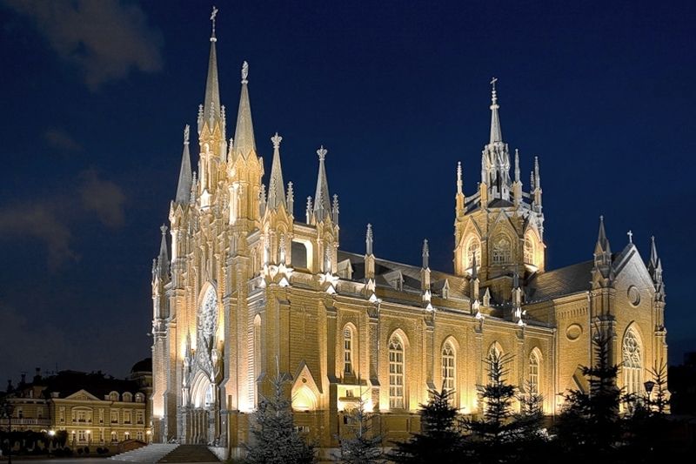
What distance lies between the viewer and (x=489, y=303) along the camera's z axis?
72.1 m

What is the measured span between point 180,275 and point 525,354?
29811 mm

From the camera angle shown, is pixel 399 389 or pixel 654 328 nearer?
pixel 399 389

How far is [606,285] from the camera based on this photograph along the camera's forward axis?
226 feet

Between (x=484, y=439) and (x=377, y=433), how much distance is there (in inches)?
1078

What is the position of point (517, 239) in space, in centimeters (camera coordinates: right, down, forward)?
(1632, 76, 7762)

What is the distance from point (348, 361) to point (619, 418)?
1359 inches

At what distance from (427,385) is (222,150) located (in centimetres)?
2441

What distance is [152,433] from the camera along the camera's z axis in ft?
218

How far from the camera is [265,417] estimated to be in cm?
3828

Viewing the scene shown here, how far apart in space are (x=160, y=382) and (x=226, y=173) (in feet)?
63.5

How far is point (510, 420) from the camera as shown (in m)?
61.9

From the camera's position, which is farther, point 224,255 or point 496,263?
point 496,263

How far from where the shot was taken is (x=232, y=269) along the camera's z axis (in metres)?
56.3

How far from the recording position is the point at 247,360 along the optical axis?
54438 mm

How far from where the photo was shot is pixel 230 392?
54.0 m

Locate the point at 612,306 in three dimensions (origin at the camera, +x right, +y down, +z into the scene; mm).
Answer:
(22736, 6421, 69062)

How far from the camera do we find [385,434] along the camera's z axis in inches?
2205

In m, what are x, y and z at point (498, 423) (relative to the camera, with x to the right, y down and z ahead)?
(4.85, 6.15, 25.88)

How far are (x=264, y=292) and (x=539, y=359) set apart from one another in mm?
29855

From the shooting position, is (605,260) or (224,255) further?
(605,260)
